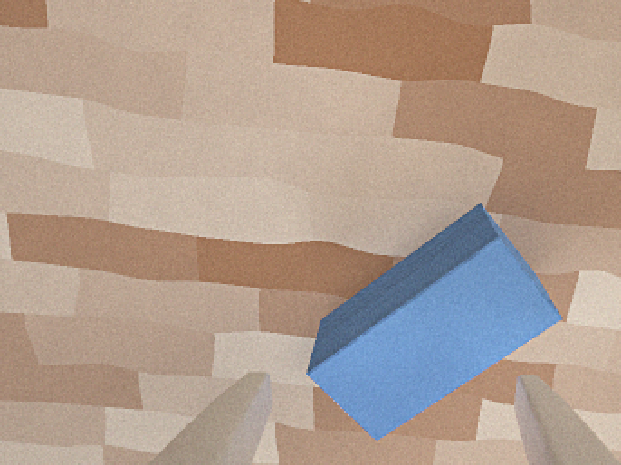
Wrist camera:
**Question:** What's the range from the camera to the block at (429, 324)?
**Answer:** 15.5 cm.

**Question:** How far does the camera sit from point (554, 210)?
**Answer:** 16.9 cm.

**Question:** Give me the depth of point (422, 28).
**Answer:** 15.5 cm.

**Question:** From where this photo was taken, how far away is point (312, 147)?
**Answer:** 17.7 cm.

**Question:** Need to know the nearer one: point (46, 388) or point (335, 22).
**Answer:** Point (335, 22).

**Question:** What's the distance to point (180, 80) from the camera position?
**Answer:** 17.6 cm.

